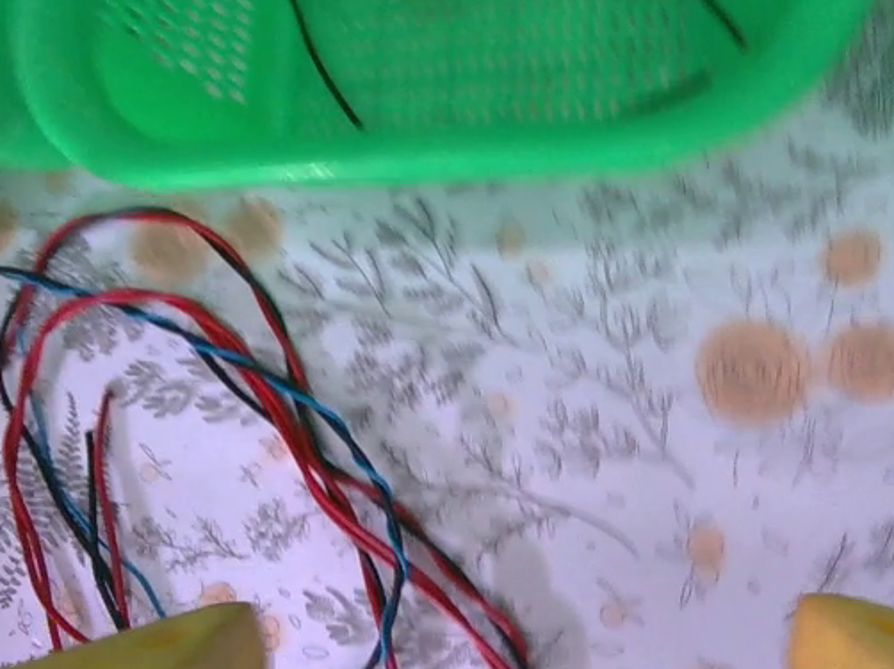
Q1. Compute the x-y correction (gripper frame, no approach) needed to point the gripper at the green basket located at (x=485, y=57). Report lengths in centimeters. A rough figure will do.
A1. Left: 1 centimeter, up: 7 centimeters

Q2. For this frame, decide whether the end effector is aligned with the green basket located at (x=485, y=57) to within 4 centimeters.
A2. No

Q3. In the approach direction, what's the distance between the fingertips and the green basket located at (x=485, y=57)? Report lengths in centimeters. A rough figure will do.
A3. 25 centimeters

